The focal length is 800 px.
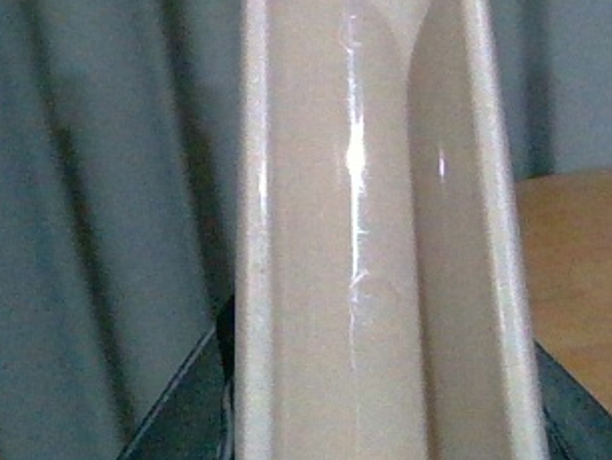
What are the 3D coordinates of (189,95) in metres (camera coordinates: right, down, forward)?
(-0.110, -0.128, 0.750)

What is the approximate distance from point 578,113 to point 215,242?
0.397 metres

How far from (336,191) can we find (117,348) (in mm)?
787

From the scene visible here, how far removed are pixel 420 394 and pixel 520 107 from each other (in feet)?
2.535

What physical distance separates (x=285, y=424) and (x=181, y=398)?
0.036 ft

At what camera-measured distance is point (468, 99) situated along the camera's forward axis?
0.276 ft

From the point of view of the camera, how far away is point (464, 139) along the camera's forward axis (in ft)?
0.275

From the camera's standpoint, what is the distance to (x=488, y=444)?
0.250 feet

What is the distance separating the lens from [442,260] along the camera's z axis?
8.8 centimetres

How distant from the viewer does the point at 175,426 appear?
0.075 meters

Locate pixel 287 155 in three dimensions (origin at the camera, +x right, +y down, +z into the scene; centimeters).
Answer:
(-0.2, -0.9, 9.3)

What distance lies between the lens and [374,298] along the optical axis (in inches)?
3.59

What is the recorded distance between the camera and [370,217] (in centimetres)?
9.4

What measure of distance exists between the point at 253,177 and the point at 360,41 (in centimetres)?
2.9

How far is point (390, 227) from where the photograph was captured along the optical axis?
0.310 feet

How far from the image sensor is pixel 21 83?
2.425 feet

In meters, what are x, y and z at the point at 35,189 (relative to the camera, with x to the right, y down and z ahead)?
(-0.265, -0.040, 0.779)

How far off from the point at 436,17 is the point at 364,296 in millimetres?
34
